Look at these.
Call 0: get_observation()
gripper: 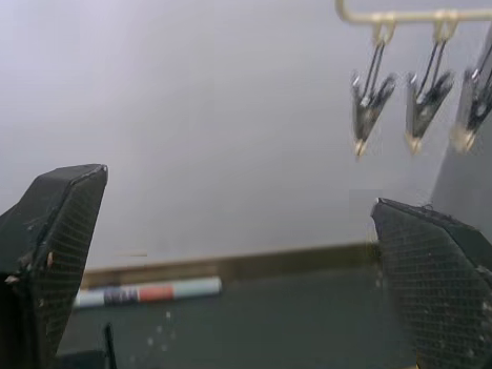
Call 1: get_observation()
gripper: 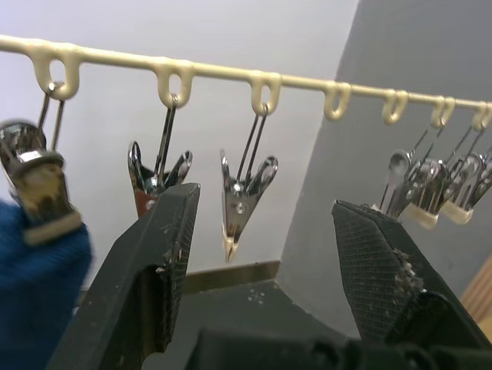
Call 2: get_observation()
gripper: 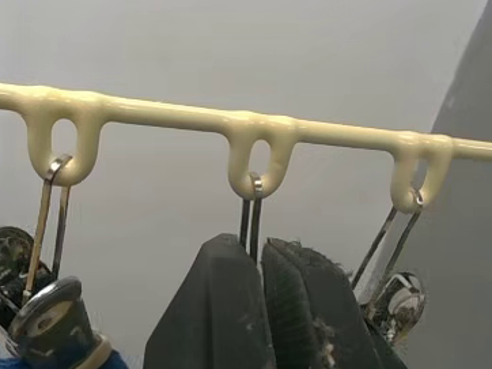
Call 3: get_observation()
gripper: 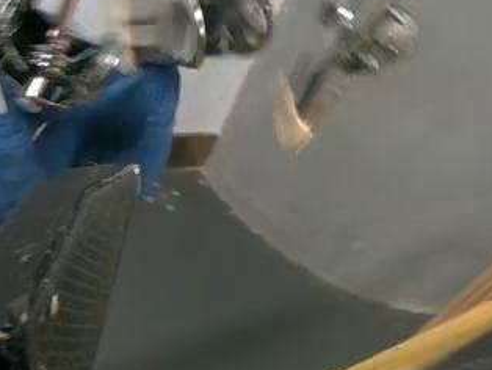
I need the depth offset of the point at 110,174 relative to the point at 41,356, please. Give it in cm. 2.9
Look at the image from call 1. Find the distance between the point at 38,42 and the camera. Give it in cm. 14.3
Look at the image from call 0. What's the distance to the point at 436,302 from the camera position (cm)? 8.1
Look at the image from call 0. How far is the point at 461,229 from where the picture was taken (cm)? 8.4
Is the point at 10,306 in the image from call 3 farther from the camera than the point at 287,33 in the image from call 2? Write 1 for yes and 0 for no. 0
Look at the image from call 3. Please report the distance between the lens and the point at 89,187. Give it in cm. 8.9
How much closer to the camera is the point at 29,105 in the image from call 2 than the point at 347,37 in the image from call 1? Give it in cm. 75.8
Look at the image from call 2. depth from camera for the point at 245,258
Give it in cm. 8.4
